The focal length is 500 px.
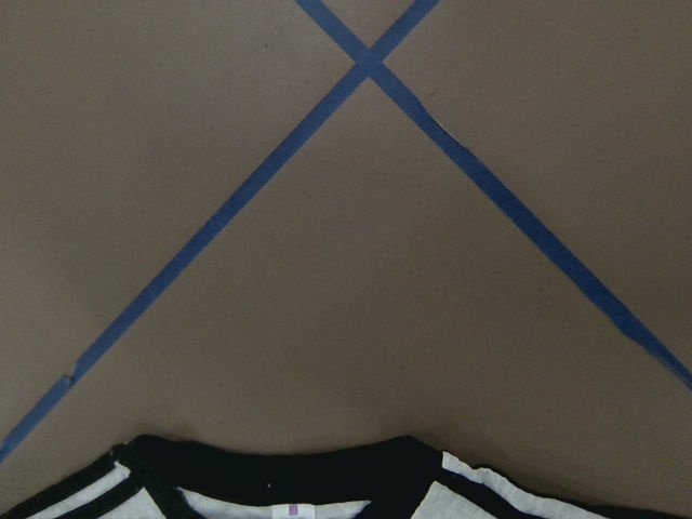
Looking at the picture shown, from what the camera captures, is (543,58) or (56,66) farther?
(56,66)

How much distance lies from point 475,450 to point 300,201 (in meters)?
0.16

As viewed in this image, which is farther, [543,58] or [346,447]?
[346,447]

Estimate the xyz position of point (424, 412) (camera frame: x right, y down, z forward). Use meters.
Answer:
(0.041, 0.083, 0.268)

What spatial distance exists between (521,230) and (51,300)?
287mm

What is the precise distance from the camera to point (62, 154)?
31.4 cm

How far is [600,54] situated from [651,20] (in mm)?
28

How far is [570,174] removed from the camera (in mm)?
251

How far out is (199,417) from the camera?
29.6 centimetres

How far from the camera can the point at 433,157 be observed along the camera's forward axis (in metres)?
0.27

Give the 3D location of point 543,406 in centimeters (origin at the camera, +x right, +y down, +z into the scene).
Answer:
(10.0, 7.5, 25.4)

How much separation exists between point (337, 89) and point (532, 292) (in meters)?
0.15

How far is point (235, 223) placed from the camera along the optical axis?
29.0cm

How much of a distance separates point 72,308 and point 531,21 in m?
0.31

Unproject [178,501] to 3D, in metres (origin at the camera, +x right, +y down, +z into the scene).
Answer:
(-0.101, 0.145, 0.298)

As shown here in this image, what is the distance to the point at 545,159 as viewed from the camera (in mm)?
253

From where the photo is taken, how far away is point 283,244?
0.932 feet

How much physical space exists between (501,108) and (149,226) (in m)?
0.21

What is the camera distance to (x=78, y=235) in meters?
0.31

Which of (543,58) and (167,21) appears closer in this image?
(543,58)

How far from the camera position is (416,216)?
0.878ft
